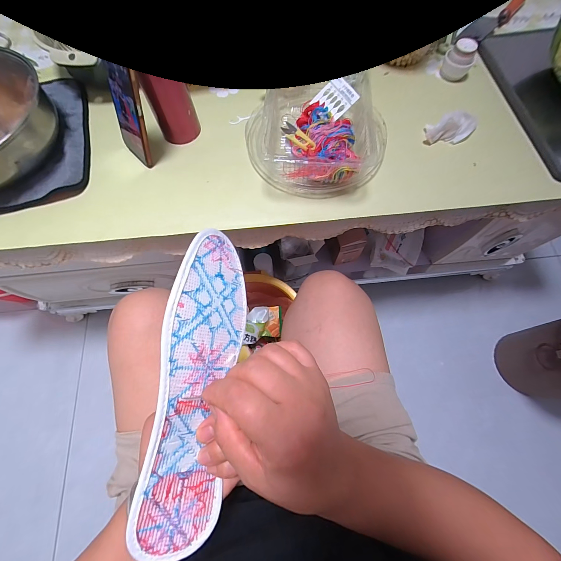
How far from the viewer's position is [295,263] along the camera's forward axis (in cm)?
62.4

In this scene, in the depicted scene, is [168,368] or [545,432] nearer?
[168,368]

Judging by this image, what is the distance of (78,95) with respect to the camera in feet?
1.73

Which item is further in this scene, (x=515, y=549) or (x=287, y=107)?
(x=287, y=107)

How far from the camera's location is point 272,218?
0.43 m

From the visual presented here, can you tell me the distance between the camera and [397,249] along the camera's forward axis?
750mm

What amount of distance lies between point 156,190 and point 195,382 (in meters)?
0.36

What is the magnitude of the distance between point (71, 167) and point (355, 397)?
1.889 feet

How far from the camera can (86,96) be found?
20.90 inches

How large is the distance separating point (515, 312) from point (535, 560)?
37.67 inches

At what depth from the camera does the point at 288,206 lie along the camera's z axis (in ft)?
1.43

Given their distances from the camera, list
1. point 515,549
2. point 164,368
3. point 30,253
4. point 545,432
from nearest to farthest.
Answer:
1. point 164,368
2. point 515,549
3. point 30,253
4. point 545,432

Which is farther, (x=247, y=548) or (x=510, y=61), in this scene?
(x=510, y=61)

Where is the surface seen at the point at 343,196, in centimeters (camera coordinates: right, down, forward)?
(10.3, -13.8, 44.3)

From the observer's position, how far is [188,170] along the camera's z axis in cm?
46.6

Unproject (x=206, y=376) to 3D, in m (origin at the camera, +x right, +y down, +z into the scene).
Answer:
(-0.059, 0.077, 0.216)

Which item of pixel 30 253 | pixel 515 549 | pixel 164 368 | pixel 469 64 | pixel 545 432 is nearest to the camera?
pixel 164 368

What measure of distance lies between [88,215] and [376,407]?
0.53 meters

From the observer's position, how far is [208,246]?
236mm

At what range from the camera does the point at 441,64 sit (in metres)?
0.53

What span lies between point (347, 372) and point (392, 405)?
0.08 meters

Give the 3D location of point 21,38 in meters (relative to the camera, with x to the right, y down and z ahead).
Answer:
(-0.569, -0.532, 0.593)

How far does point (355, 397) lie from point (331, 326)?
109 millimetres
